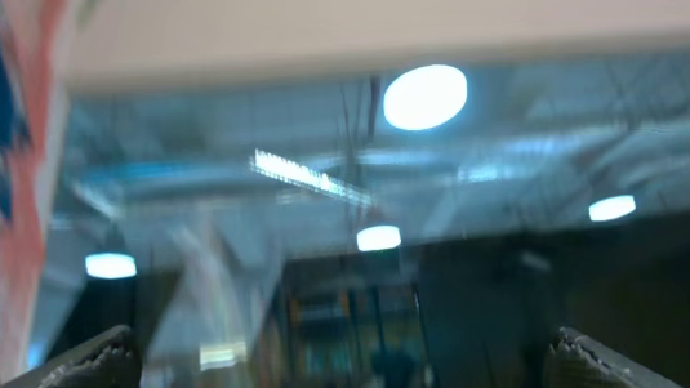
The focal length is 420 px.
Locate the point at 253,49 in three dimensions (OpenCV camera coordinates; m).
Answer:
(-0.223, -0.351, 1.020)

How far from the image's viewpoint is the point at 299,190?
2.74 m

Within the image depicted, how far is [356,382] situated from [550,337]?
408 mm

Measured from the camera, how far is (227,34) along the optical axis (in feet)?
3.39

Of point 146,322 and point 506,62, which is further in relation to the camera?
point 506,62

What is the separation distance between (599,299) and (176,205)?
8.099ft

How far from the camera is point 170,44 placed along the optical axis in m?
1.03

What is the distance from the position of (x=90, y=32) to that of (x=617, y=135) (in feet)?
9.21

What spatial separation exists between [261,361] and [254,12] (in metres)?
0.83

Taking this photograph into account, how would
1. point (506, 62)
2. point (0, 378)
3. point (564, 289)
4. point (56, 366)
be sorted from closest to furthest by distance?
point (56, 366) < point (0, 378) < point (564, 289) < point (506, 62)

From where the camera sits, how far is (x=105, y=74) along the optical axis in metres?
1.00

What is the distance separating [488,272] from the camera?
0.92m

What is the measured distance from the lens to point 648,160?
2.61 metres

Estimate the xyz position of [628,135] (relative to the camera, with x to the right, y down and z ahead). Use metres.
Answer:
(1.758, -0.359, 2.604)

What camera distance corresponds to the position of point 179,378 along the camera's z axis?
0.88m

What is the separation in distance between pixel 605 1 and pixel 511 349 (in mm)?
897

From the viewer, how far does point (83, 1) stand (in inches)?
42.12

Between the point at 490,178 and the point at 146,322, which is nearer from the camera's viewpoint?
the point at 146,322

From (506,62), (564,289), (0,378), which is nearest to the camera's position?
(0,378)

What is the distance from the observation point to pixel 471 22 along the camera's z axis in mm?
1045

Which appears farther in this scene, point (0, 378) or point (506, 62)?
point (506, 62)

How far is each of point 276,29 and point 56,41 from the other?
535mm

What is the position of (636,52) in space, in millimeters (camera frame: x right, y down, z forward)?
(762, -371, 1102)
